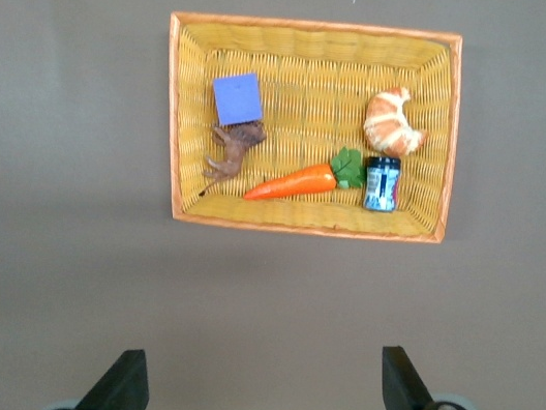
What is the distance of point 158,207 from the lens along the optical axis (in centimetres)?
63.9

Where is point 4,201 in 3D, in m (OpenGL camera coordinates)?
(-0.429, 0.006, -0.657)

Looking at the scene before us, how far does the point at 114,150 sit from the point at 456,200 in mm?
536

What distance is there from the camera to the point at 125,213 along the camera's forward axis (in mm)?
644

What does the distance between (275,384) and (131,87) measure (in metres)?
0.526

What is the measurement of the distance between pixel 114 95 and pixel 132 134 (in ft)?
0.209

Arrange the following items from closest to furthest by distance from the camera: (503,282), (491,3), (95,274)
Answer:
(491,3) < (503,282) < (95,274)

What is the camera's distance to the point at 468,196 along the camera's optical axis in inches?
23.64

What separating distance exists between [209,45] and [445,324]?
564mm

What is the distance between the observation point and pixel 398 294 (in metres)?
0.628

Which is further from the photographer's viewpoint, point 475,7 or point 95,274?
point 95,274

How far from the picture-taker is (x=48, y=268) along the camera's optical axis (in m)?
0.666

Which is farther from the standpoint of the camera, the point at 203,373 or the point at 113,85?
the point at 203,373

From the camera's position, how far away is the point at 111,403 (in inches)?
4.76

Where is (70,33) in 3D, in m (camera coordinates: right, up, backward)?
(-0.304, 0.258, -0.615)

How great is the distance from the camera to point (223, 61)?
1.963 feet

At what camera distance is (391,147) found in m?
0.563

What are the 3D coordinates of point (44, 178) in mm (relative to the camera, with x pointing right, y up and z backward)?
(-360, 42, -647)

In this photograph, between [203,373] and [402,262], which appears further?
[203,373]

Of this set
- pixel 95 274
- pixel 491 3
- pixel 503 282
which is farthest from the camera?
pixel 95 274

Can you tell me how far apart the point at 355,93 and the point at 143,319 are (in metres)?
0.492

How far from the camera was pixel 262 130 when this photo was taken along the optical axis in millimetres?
595

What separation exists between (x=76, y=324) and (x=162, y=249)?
20.0 centimetres
